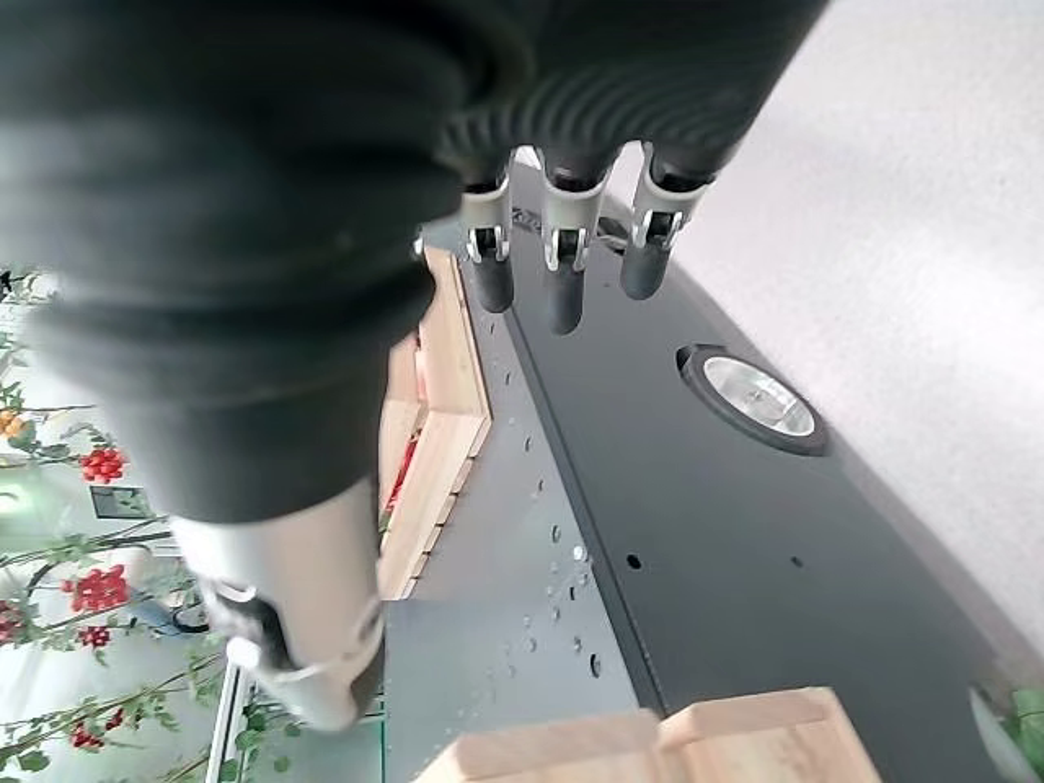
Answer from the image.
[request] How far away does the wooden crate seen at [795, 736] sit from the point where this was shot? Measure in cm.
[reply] 14.7
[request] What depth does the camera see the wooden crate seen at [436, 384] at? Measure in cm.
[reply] 52.8
